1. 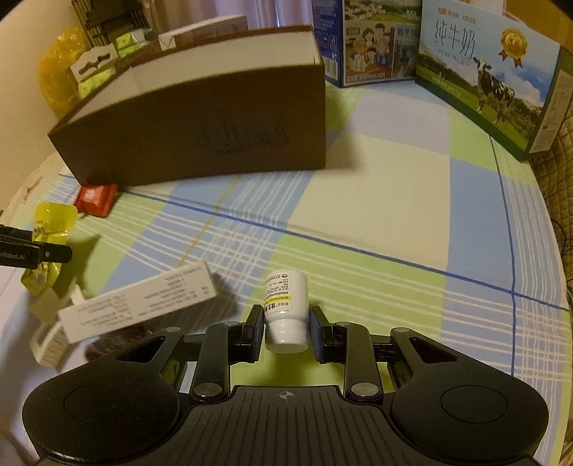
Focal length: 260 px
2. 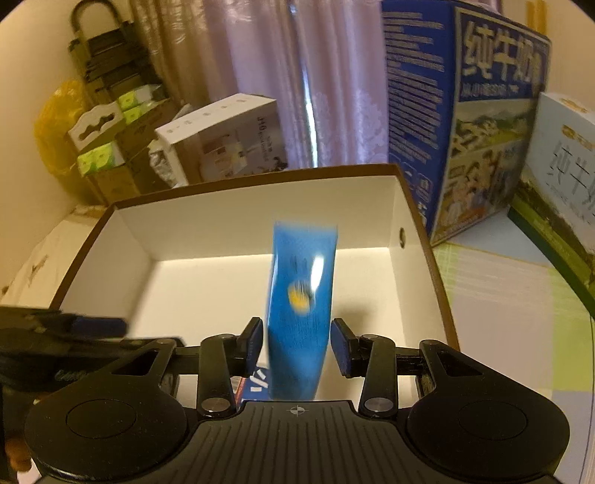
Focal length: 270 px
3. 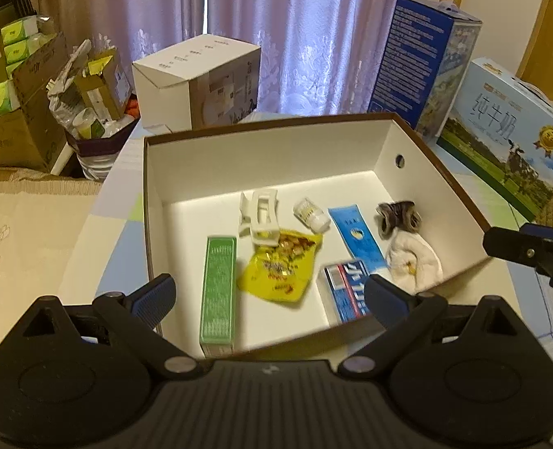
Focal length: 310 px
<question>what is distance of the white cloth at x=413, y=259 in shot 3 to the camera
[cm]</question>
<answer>Depth: 33.1 cm.</answer>
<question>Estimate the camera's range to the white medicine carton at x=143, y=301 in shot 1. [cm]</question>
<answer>15.9 cm, roughly.</answer>
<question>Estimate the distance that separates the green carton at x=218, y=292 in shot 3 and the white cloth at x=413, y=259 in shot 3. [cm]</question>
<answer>My estimate is 22.2 cm.</answer>
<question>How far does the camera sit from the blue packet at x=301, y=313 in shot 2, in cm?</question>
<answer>Roughly 14.3 cm.</answer>
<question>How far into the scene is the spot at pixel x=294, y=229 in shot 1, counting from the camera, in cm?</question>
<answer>Estimated at 23.7 cm.</answer>
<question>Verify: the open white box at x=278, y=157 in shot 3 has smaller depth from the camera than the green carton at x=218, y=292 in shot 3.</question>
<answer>nope</answer>
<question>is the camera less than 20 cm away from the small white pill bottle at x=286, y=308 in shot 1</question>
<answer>yep</answer>
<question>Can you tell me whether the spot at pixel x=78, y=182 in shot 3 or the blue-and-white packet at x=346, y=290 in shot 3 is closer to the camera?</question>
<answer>The blue-and-white packet at x=346, y=290 in shot 3 sits closer.</answer>
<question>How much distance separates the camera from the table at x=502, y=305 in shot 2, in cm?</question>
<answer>Around 25.0 cm.</answer>
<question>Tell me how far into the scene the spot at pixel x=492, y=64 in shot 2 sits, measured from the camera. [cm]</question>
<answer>Close to 16.1 cm.</answer>
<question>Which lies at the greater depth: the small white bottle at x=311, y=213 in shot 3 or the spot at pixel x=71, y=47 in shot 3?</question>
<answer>The spot at pixel x=71, y=47 in shot 3, I'd say.</answer>
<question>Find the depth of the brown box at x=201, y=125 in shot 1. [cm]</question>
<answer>Somewhere near 23.1 cm.</answer>
